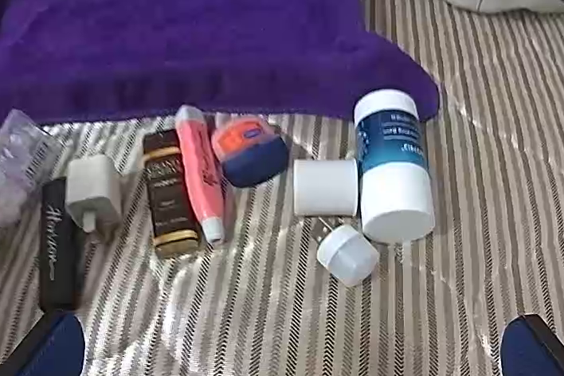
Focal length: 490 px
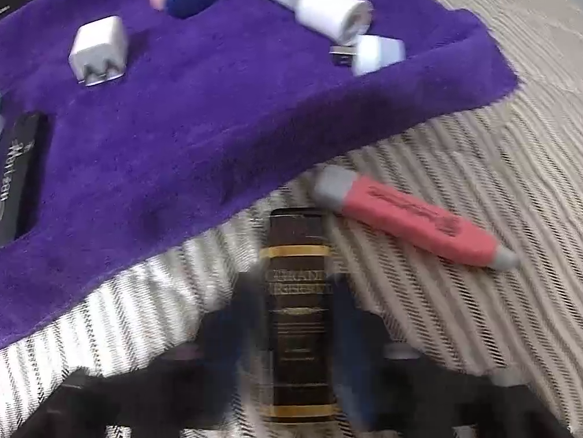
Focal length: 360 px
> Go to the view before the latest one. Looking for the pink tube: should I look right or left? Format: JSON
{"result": "left"}
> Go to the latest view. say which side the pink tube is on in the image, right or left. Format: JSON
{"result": "right"}
